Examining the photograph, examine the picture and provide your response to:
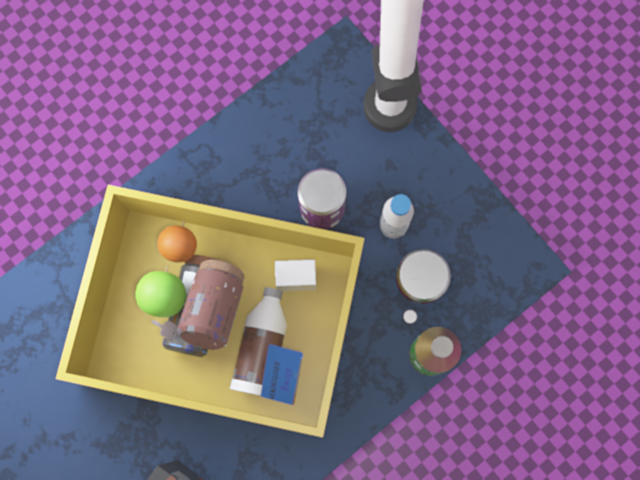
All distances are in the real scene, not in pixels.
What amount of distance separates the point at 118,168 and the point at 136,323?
864mm

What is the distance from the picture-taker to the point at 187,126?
2.24 m

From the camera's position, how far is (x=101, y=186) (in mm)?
2210

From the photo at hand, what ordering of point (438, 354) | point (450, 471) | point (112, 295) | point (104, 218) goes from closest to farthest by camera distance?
point (438, 354)
point (104, 218)
point (112, 295)
point (450, 471)

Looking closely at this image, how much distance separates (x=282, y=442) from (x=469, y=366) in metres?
0.82

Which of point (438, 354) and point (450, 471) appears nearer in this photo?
point (438, 354)

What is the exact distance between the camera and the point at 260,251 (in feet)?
4.80

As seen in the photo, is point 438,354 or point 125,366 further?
point 125,366

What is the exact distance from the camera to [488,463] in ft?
6.79

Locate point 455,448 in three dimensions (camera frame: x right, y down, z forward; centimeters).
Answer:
(31.6, 48.6, 207.7)

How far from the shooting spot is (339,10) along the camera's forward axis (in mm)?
2299

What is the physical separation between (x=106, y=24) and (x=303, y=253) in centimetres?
114.1

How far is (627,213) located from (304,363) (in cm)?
111.9

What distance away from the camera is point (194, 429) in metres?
1.41

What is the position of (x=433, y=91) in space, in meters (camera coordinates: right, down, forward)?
(0.287, -0.375, 2.253)

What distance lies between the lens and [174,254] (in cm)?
135.9

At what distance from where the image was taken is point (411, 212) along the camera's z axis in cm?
136.6

